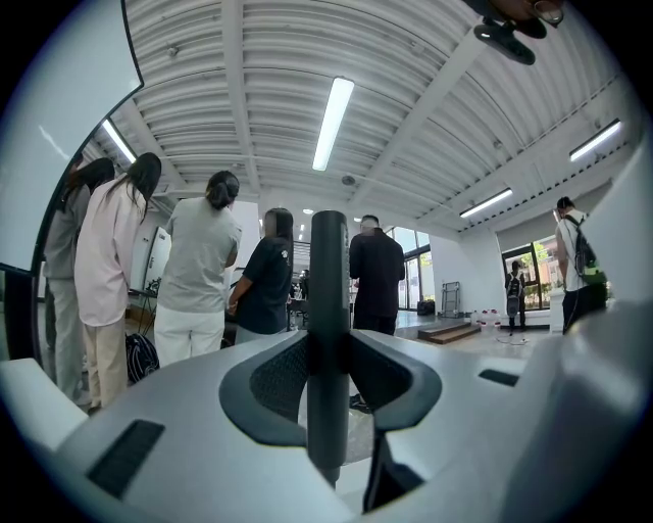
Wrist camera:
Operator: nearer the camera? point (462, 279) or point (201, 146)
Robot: Between point (201, 146) and point (462, 279), the nearer to the camera turns out to be point (201, 146).
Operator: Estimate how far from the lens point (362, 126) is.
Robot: The camera sees point (362, 126) at a depth of 1.48 metres.
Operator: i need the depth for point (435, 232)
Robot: Point (435, 232) appears at a camera distance of 3.62 metres.
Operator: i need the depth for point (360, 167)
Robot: The camera is separated from point (360, 167) by 2.14 metres.
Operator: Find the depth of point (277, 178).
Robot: From the look of it, point (277, 178) is 2.47 metres from the camera.
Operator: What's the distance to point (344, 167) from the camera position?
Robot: Along the camera's viewing axis, point (344, 167) is 2.17 metres out.
